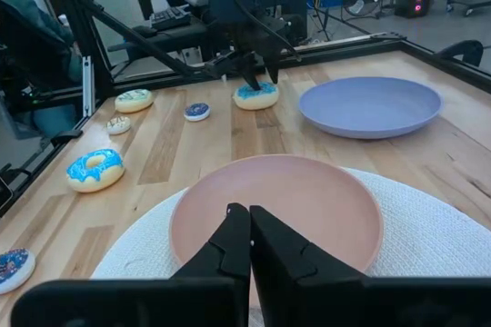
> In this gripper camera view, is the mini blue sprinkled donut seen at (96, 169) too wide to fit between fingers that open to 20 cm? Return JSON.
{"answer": false}
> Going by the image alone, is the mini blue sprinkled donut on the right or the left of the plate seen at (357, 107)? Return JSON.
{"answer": "left"}
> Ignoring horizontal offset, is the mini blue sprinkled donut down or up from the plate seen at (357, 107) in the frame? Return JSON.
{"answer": "down"}
